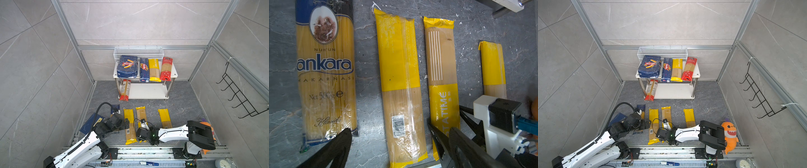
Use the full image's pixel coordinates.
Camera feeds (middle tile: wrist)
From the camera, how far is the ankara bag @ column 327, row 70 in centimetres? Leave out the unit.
14.7
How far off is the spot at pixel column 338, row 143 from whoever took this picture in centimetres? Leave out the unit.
7.7
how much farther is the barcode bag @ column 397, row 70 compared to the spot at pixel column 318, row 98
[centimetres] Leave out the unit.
5.1
